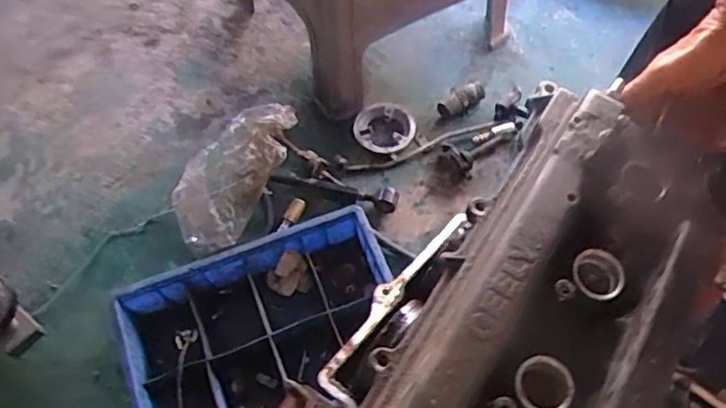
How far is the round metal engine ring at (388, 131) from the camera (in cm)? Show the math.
Edges: (352, 128), (416, 128)
True size ≈ 13.0 cm
Size in pixels = 416 - 352 = 64 px
Focal length ≈ 590 px
Distance = focal length × true size / size in pixels = 590 × 13.0 / 64 = 119.8 cm
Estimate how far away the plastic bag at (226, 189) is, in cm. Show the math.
Edges: (278, 103), (193, 252)
True size ≈ 32.2 cm
Size in pixels = √((278 - 193)² + (252 - 103)²) = 172 px
Distance = focal length × true size / size in pixels = 590 × 32.2 / 172 = 110.5 cm
